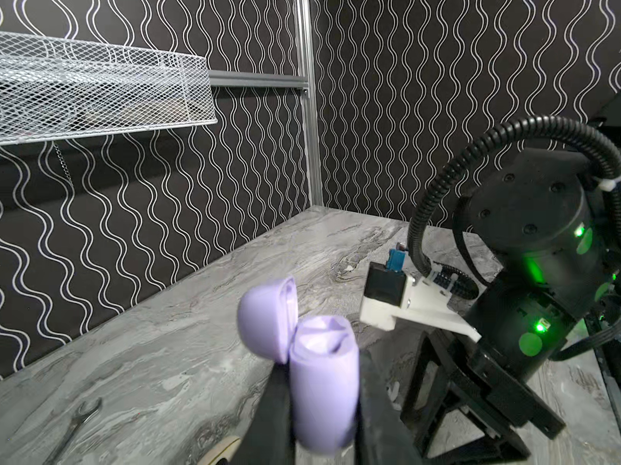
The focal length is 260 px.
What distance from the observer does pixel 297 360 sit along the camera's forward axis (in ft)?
0.24

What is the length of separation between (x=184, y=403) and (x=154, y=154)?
44.8 cm

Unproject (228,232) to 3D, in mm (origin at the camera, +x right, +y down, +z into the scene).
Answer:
(-224, -2, 742)

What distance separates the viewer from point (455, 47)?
22.70 inches

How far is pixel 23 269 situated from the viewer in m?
0.45

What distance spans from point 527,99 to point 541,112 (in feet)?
0.13

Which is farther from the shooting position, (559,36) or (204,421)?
(559,36)

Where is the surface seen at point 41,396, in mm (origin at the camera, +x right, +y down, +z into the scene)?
(-361, 207, 392)

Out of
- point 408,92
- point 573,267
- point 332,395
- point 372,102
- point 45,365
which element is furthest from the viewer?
point 372,102

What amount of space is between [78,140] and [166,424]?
0.45 metres

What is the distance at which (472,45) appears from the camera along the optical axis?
1.822 feet

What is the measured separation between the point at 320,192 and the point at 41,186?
0.73m

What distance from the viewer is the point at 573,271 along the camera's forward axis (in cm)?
14.5

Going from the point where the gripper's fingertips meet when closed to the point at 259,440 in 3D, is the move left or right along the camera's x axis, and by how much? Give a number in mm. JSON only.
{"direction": "left", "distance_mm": 17}

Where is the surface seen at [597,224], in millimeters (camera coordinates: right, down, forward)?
(171, -4, 142)

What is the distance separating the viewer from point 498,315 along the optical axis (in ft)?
0.61

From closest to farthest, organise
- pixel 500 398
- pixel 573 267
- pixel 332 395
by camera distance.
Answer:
pixel 332 395 → pixel 573 267 → pixel 500 398

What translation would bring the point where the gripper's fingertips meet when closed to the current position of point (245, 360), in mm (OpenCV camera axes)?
(-101, 131, 308)

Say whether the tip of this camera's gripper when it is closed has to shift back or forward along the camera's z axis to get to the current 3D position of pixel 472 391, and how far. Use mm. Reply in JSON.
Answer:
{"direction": "forward", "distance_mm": 75}

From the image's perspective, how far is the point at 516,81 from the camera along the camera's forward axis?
53.1 centimetres

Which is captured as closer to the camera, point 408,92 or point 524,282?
point 524,282

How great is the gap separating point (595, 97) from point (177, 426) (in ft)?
2.86

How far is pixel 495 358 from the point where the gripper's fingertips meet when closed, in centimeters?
15.4

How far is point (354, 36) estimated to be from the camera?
2.361 ft

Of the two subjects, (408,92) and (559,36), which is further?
(408,92)

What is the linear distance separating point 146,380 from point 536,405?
0.45 meters

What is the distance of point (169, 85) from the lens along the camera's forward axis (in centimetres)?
43.0
